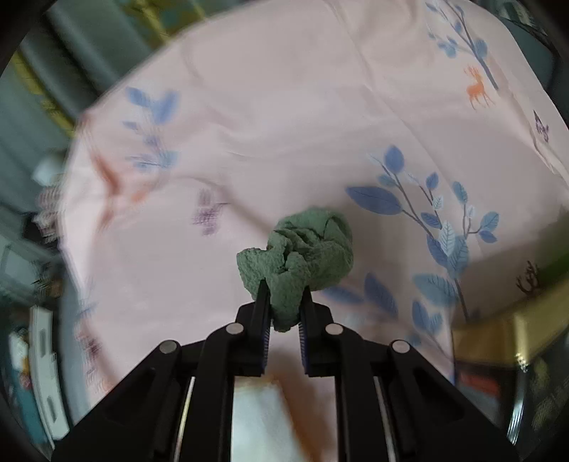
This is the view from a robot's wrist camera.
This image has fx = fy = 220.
Query: The spot at [150, 93] is how far from the spot at [173, 250]?
a) 0.27 m
b) 0.16 m
Result: a
Query: Depth to the spot at [150, 93], please.
a) 1.12 m
b) 0.54 m
c) 0.26 m
Result: c
Query: What's nearer the camera in this picture, the spot at [224, 96] or the spot at [153, 177]?
a) the spot at [224, 96]
b) the spot at [153, 177]
Result: a
Query: how far the spot at [153, 177] from the spot at [423, 169]
a) 0.23 m
b) 0.43 m
Result: b
Query: Estimate how far from the lens the spot at [274, 262] is.
a) 0.08 m
b) 0.28 m
c) 0.18 m
d) 0.12 m
Result: d
Query: closer to camera: the spot at [173, 250] or the spot at [423, 169]?
a) the spot at [423, 169]
b) the spot at [173, 250]
Result: a
